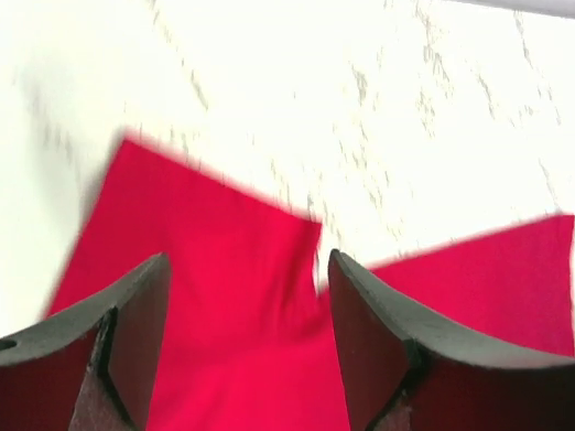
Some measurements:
> How far does the TCP still need to travel forward to reach the level of the red cloth at (249, 394) (cm)?
1 cm.
